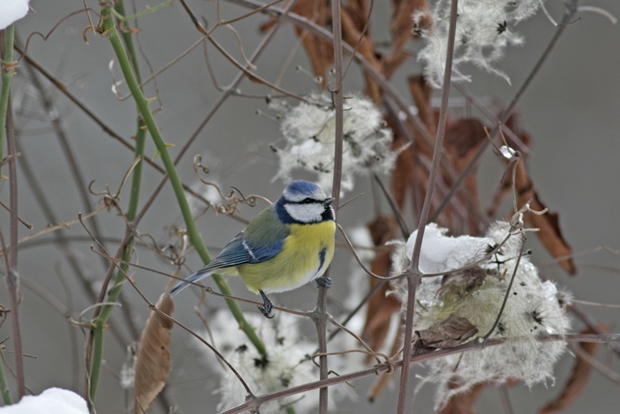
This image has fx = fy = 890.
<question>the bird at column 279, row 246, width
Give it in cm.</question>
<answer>6.5cm</answer>
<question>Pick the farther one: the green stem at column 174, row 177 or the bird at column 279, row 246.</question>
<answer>the bird</answer>
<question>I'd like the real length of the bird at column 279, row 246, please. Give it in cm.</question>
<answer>12.2cm</answer>
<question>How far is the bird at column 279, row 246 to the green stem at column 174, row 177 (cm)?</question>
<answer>11.4cm</answer>
